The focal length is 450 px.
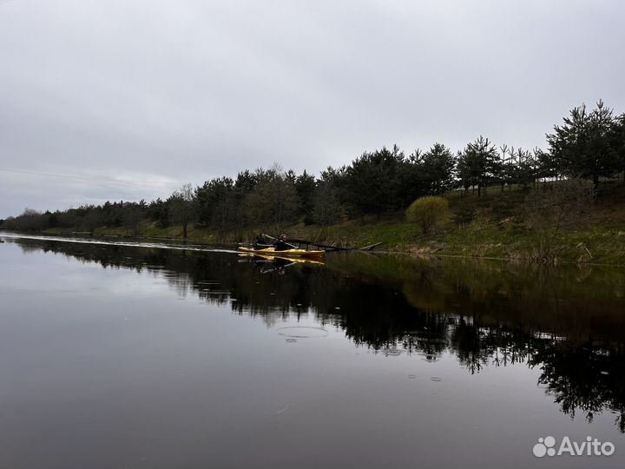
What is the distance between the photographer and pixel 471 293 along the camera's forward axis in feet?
61.7

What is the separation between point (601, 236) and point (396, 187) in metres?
30.1

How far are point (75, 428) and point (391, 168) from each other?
68438 mm

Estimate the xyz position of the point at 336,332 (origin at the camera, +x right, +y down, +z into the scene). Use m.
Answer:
(0.59, 2.43, 11.31)

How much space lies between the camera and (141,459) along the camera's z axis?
15.6ft

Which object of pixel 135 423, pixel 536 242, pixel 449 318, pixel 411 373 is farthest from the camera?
pixel 536 242

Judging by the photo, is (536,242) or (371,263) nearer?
(371,263)

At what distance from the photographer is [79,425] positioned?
548cm

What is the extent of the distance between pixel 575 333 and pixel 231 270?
754 inches

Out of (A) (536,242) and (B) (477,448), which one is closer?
(B) (477,448)

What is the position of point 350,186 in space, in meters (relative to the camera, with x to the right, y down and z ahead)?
(5.73, -7.31, 69.06)

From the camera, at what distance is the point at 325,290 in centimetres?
1906

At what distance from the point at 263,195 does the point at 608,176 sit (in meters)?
47.4

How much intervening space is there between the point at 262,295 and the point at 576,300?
1184 centimetres

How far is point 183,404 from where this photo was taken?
6.22m

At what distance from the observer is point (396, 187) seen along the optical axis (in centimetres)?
6650

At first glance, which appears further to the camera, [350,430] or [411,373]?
[411,373]

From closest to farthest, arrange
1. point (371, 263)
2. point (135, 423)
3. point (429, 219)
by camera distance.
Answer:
1. point (135, 423)
2. point (371, 263)
3. point (429, 219)

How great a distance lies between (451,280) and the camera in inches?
925

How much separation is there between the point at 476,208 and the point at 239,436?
207 feet

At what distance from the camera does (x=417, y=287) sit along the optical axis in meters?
20.4

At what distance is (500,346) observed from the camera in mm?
10219

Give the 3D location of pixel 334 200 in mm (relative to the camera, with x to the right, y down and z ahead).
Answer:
(3445, -5336, 70812)
